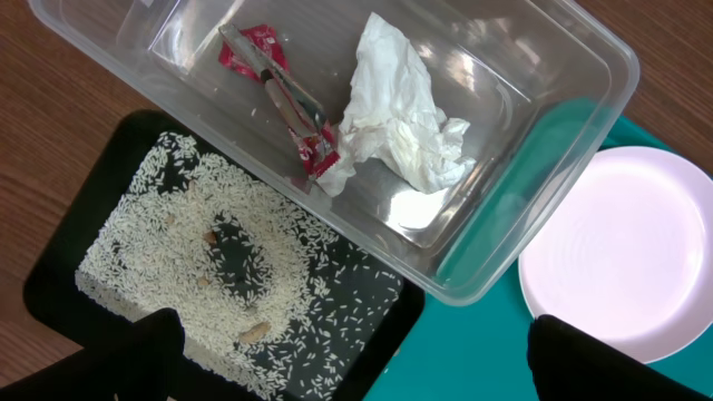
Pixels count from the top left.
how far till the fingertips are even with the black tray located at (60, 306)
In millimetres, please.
156
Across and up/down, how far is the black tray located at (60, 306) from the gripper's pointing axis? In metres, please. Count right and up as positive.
-0.246, -0.137
